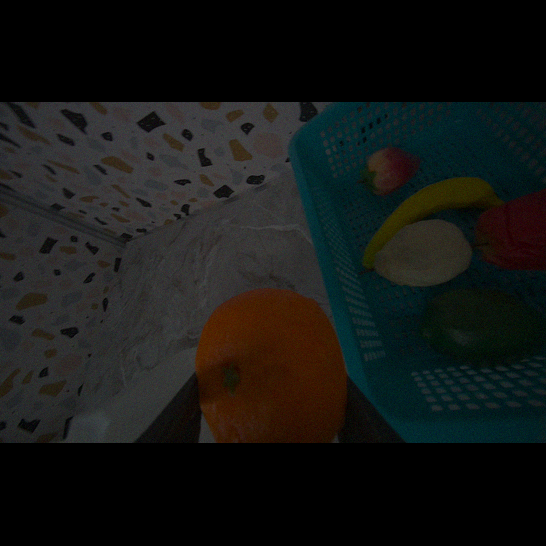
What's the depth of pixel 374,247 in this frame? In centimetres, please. around 25.1 cm
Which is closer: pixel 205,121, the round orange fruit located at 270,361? the round orange fruit located at 270,361
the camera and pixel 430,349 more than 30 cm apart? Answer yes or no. no
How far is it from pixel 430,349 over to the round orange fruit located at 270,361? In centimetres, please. around 23.9 cm
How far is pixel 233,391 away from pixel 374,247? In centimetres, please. around 24.5 cm
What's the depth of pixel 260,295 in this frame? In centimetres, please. around 8.7 cm
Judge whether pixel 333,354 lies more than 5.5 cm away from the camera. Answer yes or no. yes
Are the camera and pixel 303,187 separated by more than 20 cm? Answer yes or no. yes
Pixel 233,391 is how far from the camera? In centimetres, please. around 7.4 cm
